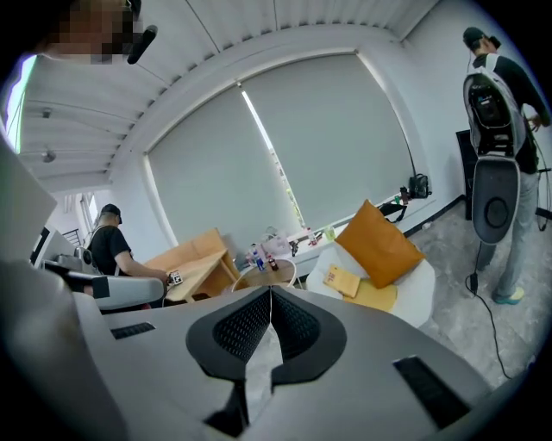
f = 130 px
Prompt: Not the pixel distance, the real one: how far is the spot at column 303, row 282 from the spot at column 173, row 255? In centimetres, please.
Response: Approx. 173 centimetres.

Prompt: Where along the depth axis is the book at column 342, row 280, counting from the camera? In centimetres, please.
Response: Approx. 82 centimetres.

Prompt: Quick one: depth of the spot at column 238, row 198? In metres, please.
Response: Approx. 1.50 metres.

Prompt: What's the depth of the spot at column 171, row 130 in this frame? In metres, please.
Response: Approx. 1.31 metres.

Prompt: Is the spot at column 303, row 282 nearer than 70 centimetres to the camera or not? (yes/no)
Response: No.

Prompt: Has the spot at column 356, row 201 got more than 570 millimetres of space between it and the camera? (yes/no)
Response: Yes.

